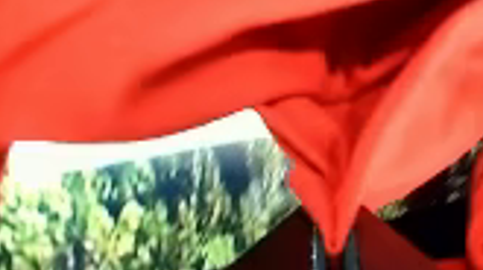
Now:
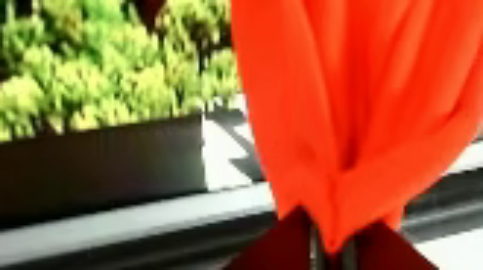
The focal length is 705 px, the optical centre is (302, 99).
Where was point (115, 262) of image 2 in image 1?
out of view
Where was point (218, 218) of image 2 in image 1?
out of view
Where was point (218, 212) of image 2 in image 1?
out of view
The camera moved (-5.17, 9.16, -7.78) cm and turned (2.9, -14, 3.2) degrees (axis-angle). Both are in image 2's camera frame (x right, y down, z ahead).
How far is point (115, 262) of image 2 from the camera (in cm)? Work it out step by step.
In image 1: out of view, so can't triangulate
Depth ≈ 26.6 cm
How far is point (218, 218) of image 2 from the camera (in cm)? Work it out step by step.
In image 1: out of view, so can't triangulate
Depth ≈ 27.9 cm
